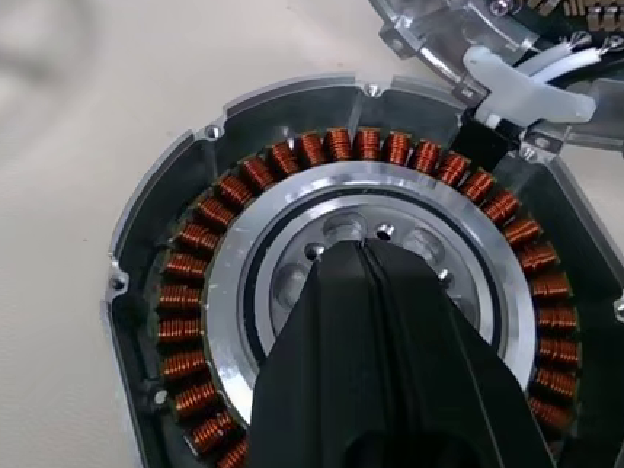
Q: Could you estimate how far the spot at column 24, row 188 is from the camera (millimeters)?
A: Approximately 132 mm
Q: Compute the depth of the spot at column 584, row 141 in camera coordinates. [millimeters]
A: Approximately 107 mm
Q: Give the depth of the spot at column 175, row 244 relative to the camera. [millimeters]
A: Approximately 107 mm
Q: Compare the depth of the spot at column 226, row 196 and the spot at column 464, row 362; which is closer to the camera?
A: The spot at column 464, row 362
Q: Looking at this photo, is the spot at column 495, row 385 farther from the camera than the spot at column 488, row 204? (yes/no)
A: No
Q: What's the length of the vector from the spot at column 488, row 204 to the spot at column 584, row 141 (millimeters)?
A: Approximately 21 mm
